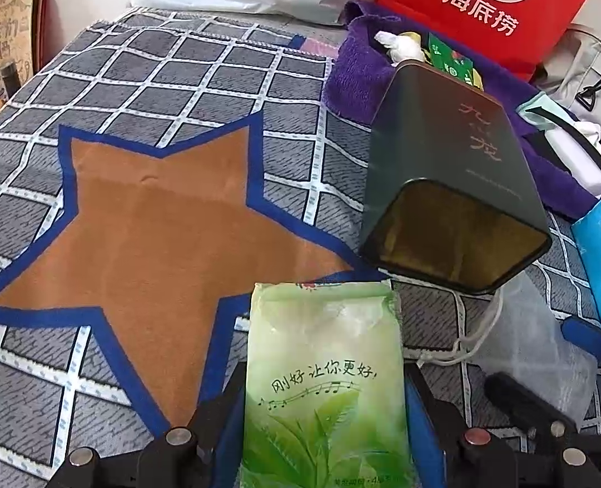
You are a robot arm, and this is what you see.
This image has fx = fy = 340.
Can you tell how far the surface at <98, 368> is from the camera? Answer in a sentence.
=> Looking through the camera, the surface at <98, 368> is about 4.3 inches away.
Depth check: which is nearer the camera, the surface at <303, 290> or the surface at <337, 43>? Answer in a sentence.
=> Between the surface at <303, 290> and the surface at <337, 43>, the one closer to the camera is the surface at <303, 290>.
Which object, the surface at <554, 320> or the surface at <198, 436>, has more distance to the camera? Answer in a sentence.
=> Of the surface at <554, 320> and the surface at <198, 436>, the camera is farther from the surface at <554, 320>.
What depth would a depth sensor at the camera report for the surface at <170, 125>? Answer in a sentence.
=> The camera's distance to the surface at <170, 125> comes out to 7.3 inches.
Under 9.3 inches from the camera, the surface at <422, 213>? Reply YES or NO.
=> YES
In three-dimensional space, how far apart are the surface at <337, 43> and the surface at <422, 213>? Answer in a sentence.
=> A string stretched from the surface at <337, 43> to the surface at <422, 213> would measure 10.2 inches.
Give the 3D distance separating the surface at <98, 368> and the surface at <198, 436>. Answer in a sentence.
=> The vector from the surface at <98, 368> to the surface at <198, 436> has a length of 2.5 inches.
